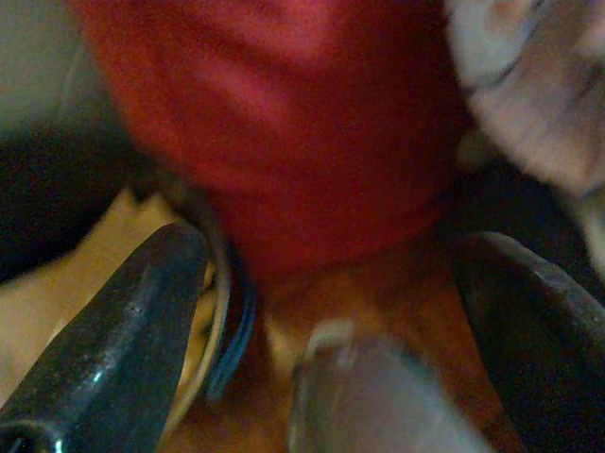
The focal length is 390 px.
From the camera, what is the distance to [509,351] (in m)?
0.07

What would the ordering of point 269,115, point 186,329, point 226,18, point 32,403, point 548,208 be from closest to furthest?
point 32,403
point 186,329
point 226,18
point 269,115
point 548,208

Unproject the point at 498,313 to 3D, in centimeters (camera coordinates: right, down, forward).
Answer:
(4.1, 1.9, 7.8)

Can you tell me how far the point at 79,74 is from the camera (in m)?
0.28

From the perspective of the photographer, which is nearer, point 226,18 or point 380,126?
point 226,18

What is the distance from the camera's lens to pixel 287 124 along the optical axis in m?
0.25

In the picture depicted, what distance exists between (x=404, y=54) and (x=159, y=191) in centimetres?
20.3

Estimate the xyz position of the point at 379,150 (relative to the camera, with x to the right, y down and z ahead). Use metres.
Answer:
(0.062, -0.057, 0.298)

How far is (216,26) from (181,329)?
0.521 feet

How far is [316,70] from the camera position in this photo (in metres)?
0.21

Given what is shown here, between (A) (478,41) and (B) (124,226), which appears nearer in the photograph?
(A) (478,41)

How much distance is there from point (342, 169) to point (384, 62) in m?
0.10

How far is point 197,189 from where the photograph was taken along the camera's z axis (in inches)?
11.34

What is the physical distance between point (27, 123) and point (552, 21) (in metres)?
0.35

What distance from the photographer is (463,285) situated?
93 mm

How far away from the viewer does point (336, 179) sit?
31.7 cm

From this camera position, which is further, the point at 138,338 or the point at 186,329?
the point at 186,329

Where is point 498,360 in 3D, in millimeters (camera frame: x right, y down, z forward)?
(40, 28, 77)

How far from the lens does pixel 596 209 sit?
0.879ft

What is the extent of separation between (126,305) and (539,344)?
7.2 cm

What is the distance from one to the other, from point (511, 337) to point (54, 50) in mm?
316

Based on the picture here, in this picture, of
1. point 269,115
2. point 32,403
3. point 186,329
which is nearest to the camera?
point 32,403

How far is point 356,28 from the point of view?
0.650ft
